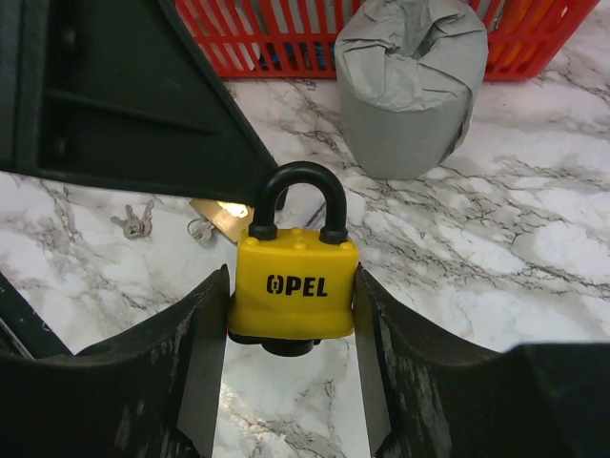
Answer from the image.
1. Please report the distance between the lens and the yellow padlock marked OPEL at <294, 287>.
Roughly 132 millimeters.
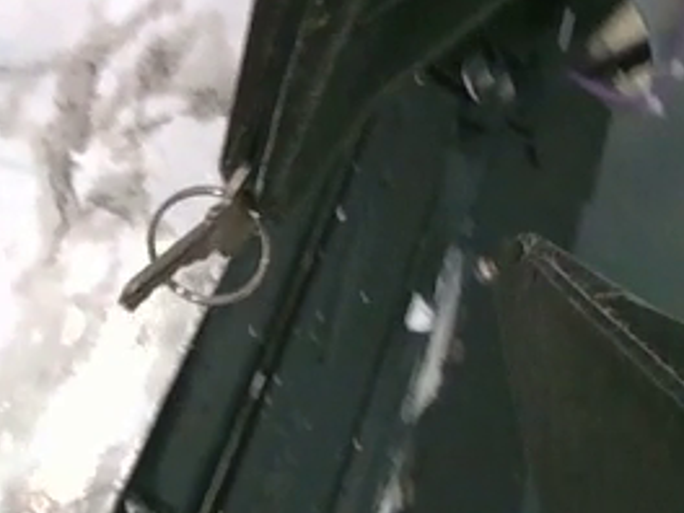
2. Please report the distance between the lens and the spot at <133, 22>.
Roughly 414 millimeters.
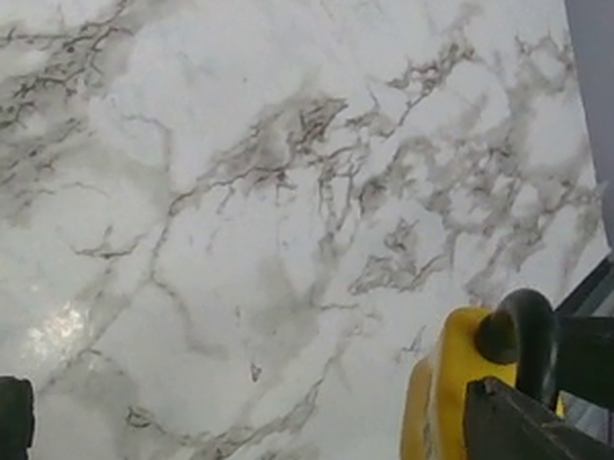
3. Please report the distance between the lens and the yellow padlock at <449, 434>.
Roughly 163 millimeters.
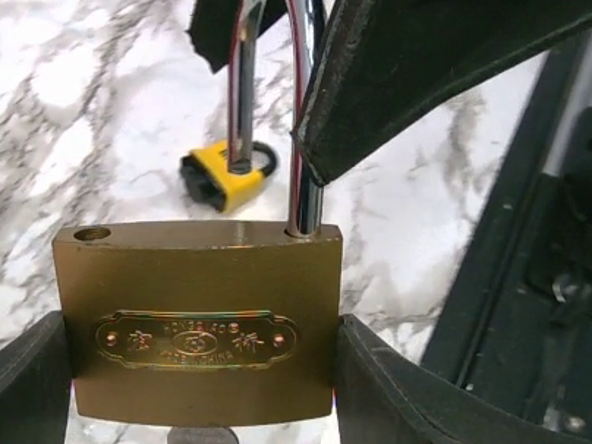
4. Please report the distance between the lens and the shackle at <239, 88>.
Roughly 166 millimeters.
